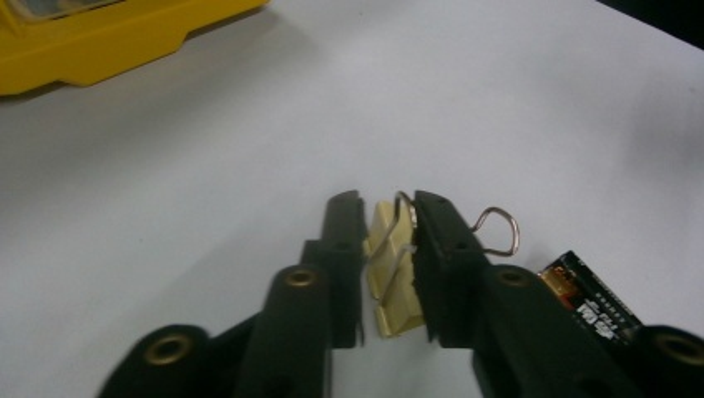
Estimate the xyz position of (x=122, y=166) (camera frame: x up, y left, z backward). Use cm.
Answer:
(1.3, 9.5, -14.7)

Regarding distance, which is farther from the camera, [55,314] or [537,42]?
[537,42]

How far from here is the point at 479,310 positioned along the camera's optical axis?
0.229ft

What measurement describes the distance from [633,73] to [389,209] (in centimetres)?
28.2

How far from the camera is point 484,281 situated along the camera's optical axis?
69 millimetres

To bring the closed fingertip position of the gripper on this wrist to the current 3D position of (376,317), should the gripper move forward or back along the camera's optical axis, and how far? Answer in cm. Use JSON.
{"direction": "forward", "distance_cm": 1.9}

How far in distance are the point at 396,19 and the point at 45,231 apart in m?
0.24

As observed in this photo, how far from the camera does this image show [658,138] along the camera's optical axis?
235 millimetres

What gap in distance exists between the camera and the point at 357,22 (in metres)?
0.24

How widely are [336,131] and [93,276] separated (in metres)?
0.12

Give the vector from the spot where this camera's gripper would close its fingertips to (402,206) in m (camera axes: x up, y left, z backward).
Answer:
(0.005, -0.006, 0.002)

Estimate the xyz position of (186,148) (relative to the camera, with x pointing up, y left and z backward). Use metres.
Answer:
(0.022, 0.073, -0.158)

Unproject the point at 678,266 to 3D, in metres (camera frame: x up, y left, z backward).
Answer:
(-0.033, -0.162, -0.178)

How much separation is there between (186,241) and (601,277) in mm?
181

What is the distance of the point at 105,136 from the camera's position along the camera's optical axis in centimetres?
15.3

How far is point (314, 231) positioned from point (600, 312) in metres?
0.12

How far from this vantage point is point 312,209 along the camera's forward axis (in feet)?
0.51

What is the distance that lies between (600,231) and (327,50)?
18.0 cm

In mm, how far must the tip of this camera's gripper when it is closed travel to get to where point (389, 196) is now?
54

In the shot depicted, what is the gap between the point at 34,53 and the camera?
0.14 metres

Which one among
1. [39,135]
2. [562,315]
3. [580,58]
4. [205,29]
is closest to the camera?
[562,315]

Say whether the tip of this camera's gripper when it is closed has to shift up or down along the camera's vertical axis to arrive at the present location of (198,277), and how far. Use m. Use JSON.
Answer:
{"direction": "down", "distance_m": 0.021}

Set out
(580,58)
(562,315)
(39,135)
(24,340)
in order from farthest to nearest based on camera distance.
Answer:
(580,58), (39,135), (24,340), (562,315)

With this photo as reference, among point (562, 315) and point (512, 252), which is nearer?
point (562, 315)

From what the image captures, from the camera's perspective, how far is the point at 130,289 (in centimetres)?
12.2

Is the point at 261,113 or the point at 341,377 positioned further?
the point at 261,113

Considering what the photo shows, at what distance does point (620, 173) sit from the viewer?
20.8cm
